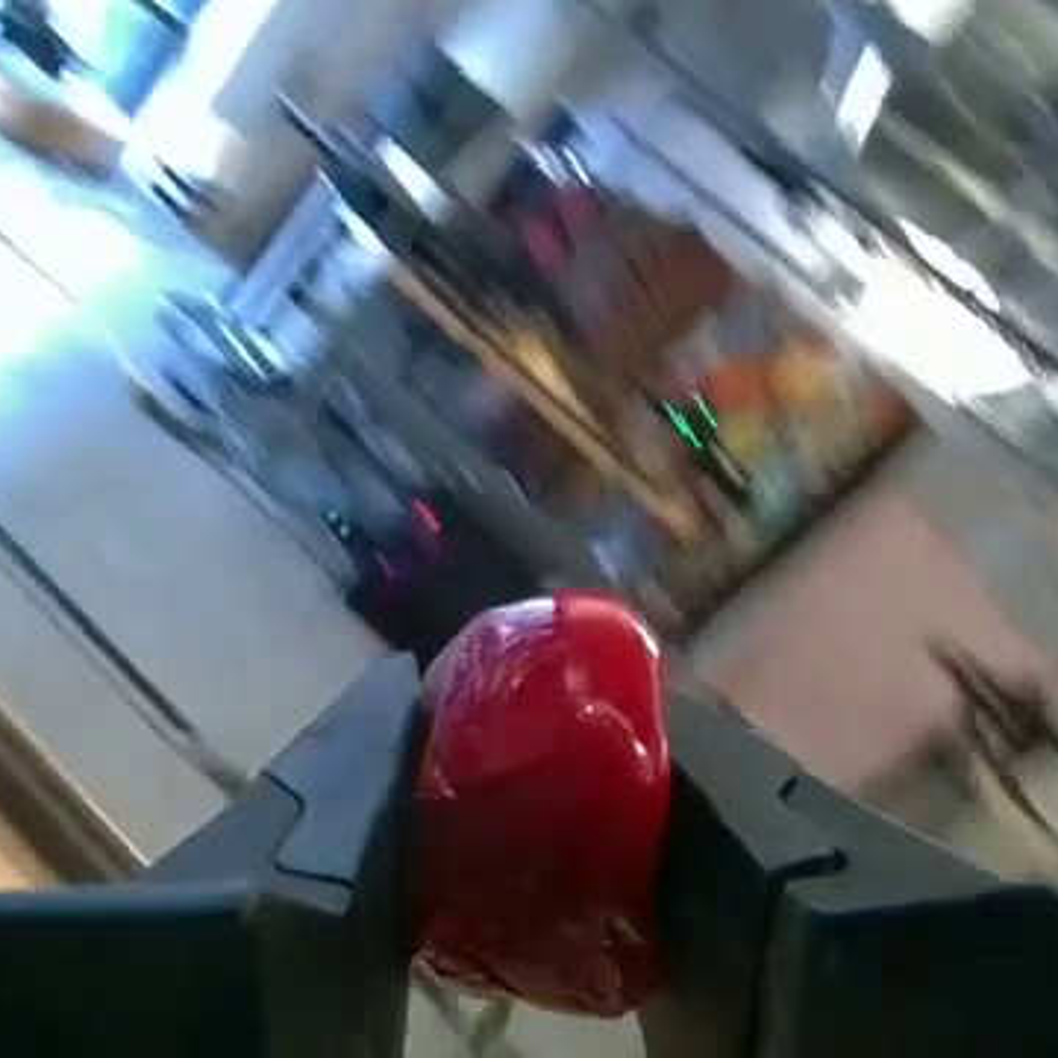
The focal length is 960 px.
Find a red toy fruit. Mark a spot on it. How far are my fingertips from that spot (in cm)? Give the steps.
Where the fingertips would meet: at (521, 696), depth ~ 10.9 cm
Red toy fruit: at (545, 794), depth ~ 7.6 cm
Forward = object depth - fingertip depth = 7.6 - 10.9 = -3.3 cm
Right of the fingertips ~ -0.1 cm
Down from the fingertips ~ 0.2 cm
Total distance = sqrt(forward**2 + right**2 + down**2) = sqrt((-3.3)**2 + (-0.1)**2 + 0.2**2) = 3.3 cm
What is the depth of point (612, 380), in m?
3.282
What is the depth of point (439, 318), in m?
3.296
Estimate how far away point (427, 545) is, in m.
2.973
